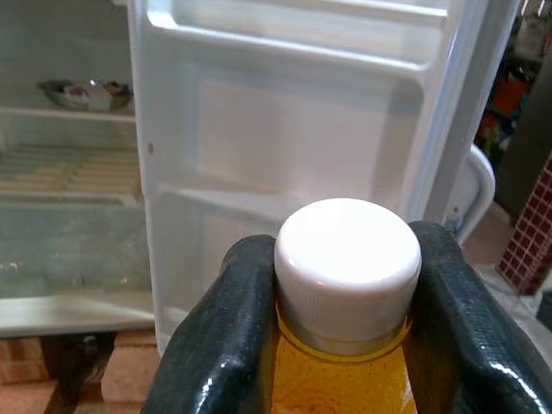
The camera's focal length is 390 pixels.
(1) Depth estimate for the white cap, please. Answer in a sentence.
Solution: The estimated depth of the white cap from the camera is 2.8 inches.
(2) Edge to edge, how wide is the white cap? Answer in a sentence.
Solution: The breadth of the white cap is about 1.0 inches.
